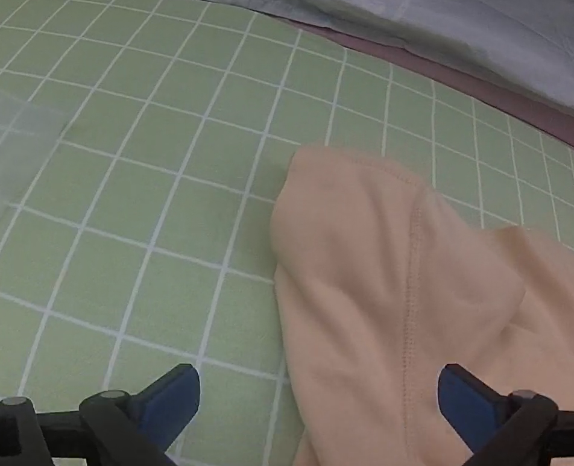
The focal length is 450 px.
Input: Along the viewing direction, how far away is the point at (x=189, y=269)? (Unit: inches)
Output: About 8.4 inches from the camera.
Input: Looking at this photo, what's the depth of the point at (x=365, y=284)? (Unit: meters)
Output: It's about 0.203 meters away.
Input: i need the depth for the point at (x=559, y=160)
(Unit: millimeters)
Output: Close to 350 millimeters.
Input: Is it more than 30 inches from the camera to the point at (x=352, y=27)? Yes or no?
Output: no
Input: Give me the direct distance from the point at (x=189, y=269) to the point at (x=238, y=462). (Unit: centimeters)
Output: approx 9.3 centimeters
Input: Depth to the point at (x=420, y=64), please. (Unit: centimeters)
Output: Roughly 34.2 centimeters from the viewpoint.
